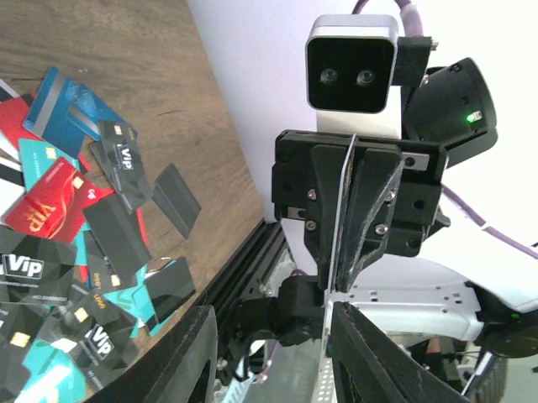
Compared with the jaws, is the black card near column 36, row 268 on the left or the right?

Left

Is the red credit card near column 49, row 211 inside 12 cm of the manipulator's finger tips? (yes/no)

No

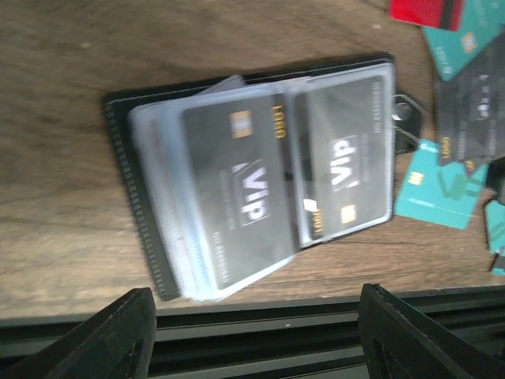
Compared with the jaws, is the black VIP credit card near column 232, row 136 on the left or the right?

Left

Is the teal card near column 437, row 193 inside 40 cm of the manipulator's finger tips? (yes/no)

Yes

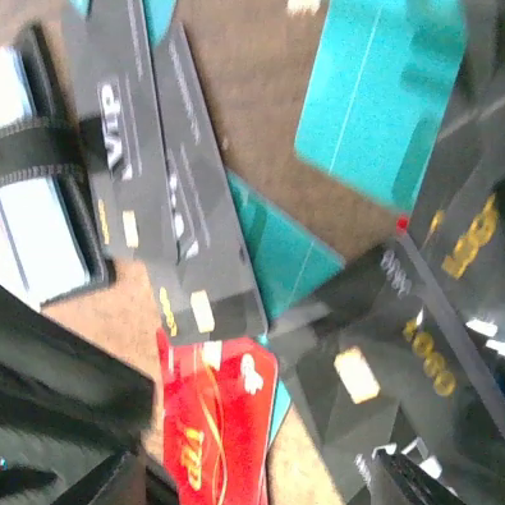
Compared with the jaws, is the big teal card near column 390, row 51 on the left or the right?

Right

Is the red VIP card near column 220, row 384 inside 3.8 cm of the manipulator's finger tips? (yes/no)

No

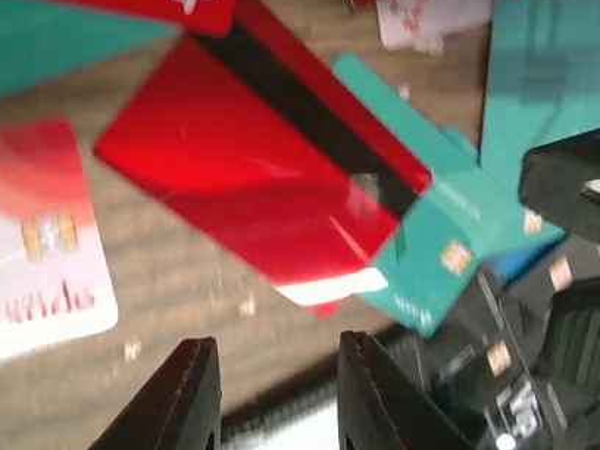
Is the red card near column 243, row 134 inside 10 cm of the manipulator's finger tips? (yes/no)

Yes

